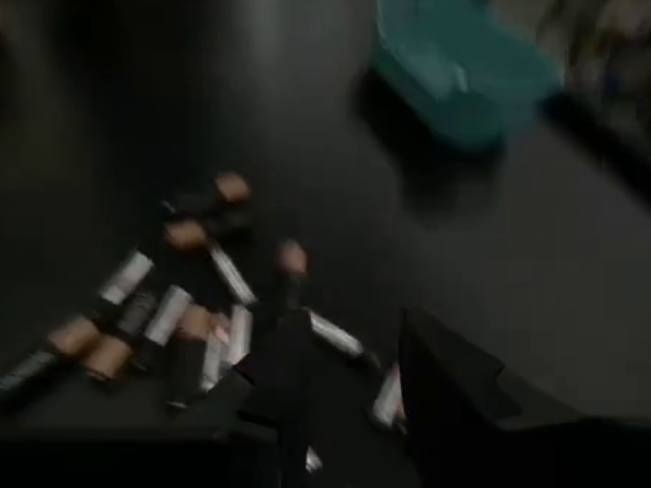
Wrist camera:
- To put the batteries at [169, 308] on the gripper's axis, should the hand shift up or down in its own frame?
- down
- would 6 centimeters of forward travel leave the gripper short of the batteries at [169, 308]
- yes
